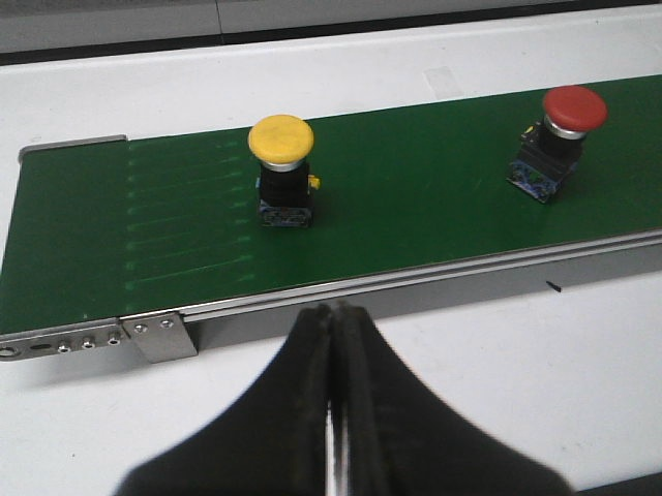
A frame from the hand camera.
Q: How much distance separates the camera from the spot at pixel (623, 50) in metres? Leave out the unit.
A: 0.577
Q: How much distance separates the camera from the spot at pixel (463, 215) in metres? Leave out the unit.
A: 0.356
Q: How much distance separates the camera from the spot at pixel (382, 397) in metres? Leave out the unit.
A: 0.078
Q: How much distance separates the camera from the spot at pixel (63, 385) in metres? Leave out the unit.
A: 0.353
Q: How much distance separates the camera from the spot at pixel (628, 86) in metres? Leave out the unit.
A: 0.435
